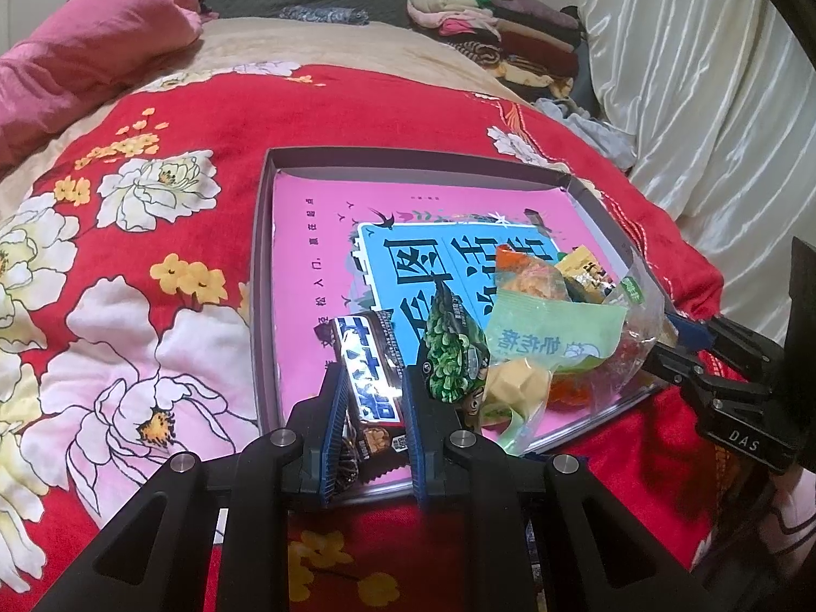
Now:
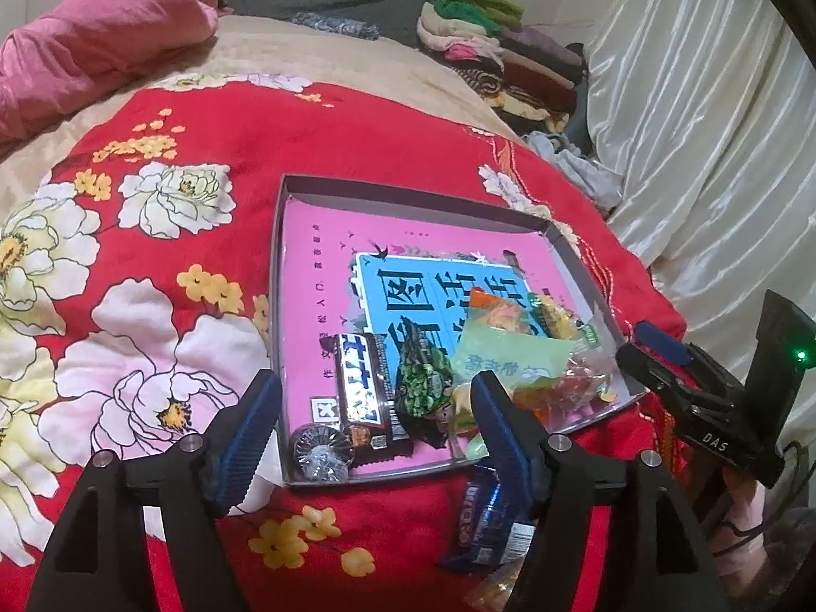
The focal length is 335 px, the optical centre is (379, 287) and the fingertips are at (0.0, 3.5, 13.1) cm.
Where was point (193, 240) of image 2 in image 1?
[170, 229]
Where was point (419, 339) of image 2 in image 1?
[452, 303]
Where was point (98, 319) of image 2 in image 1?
[73, 325]
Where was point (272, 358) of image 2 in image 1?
[254, 352]
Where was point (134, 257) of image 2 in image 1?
[110, 255]
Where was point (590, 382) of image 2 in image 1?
[639, 348]
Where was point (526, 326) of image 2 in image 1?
[563, 289]
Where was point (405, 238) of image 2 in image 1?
[412, 204]
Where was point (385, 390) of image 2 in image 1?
[400, 378]
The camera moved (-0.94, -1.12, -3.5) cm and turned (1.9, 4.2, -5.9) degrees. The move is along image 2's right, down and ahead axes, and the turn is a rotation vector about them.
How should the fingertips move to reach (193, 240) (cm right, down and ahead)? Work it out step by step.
In image 1: (170, 229)
Lens distortion: too large to triangulate
Estimated depth ≈ 19.6 cm
Right of the camera ≈ -12.3 cm
Down from the camera ≈ -3.1 cm
Offset = (right, down, depth) − fingertips = (-12.3, -3.1, 19.6) − (0.0, 3.5, 13.1) = (-12.3, -6.6, 6.5) cm
Between the fingers? no
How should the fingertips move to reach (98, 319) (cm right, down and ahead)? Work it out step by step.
In image 1: (73, 325)
Lens distortion: too large to triangulate
Estimated depth ≈ 14.5 cm
Right of the camera ≈ -16.5 cm
Down from the camera ≈ 1.8 cm
Offset = (right, down, depth) − fingertips = (-16.5, 1.8, 14.5) − (0.0, 3.5, 13.1) = (-16.5, -1.7, 1.4) cm
Between the fingers? no
